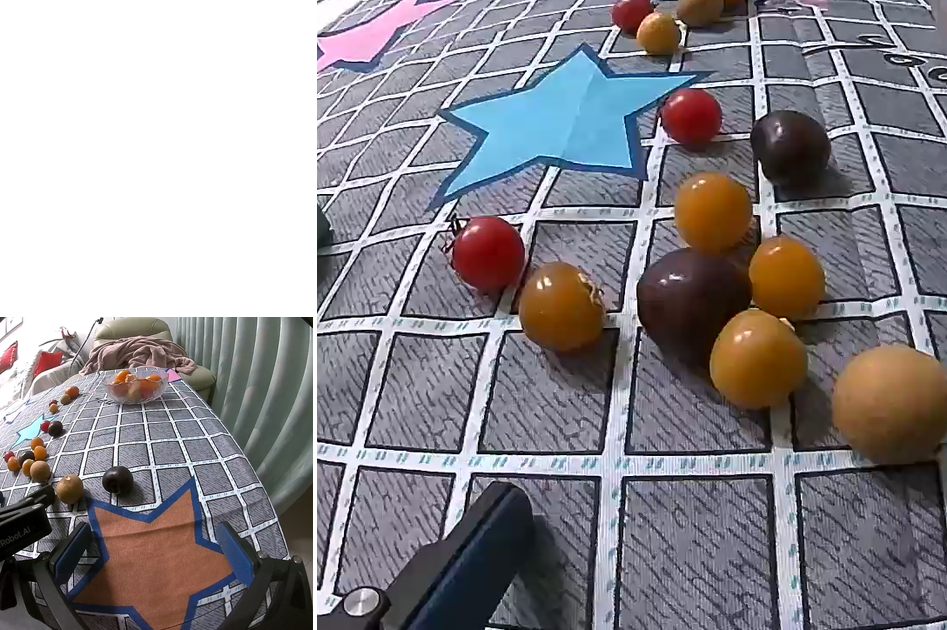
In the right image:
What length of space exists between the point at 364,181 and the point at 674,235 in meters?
0.16

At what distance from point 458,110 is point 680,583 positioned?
0.773 ft

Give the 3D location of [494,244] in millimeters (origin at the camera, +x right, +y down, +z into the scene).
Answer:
(-41, -21, 154)

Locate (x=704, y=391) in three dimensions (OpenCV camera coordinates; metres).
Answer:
(0.018, 0.019, 0.129)

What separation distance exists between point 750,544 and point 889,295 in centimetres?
7.7

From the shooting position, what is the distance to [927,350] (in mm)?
122

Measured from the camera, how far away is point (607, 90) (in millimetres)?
231

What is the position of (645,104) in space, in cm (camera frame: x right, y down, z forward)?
(0.3, -9.0, 21.8)

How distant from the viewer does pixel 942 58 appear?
221 mm

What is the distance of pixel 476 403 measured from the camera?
0.14 meters

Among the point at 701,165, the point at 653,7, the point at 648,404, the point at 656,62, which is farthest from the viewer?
the point at 653,7

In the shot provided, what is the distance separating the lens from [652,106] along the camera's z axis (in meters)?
0.22

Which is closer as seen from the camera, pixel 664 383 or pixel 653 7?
pixel 664 383

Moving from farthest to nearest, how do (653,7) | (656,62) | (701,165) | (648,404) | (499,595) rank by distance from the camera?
(653,7), (656,62), (701,165), (648,404), (499,595)

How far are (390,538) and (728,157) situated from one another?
0.16 m

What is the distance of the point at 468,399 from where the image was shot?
0.14 metres

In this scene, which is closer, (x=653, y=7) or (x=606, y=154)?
(x=606, y=154)

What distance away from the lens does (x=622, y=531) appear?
11.1 cm

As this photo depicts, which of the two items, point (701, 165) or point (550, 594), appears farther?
point (701, 165)

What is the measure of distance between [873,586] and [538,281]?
0.11 metres

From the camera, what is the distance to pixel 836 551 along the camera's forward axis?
0.322 ft

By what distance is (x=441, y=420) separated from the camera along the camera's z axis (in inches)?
5.42
